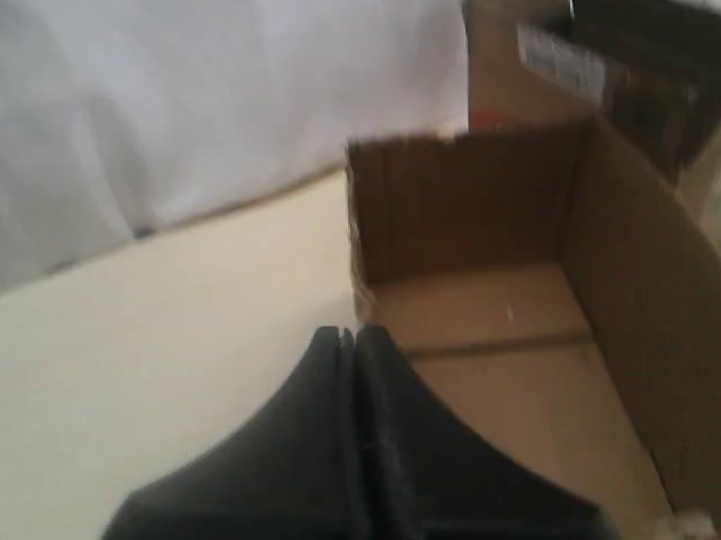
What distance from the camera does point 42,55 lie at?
1.703 feet

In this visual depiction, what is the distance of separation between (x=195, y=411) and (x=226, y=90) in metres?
0.347

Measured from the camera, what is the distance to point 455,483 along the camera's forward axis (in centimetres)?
6.3

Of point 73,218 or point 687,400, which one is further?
point 73,218

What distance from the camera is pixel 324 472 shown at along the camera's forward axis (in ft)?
0.211

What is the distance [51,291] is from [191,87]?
11.68 inches

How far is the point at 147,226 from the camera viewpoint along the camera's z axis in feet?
2.265

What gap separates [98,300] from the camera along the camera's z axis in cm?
65.2

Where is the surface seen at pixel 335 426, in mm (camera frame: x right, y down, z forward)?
(-3, 21, 78)

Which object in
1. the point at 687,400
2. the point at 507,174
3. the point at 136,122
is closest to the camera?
the point at 687,400

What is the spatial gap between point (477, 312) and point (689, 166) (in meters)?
0.213

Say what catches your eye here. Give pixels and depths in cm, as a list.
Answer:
- cardboard box [509,338]: 50.9 cm

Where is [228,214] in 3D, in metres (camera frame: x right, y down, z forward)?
(-0.172, -0.072, 0.728)

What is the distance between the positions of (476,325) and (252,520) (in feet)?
1.593

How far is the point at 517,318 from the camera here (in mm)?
522

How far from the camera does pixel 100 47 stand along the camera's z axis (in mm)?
539

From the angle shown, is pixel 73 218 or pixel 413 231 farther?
pixel 73 218

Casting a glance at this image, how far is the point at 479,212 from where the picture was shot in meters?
0.503
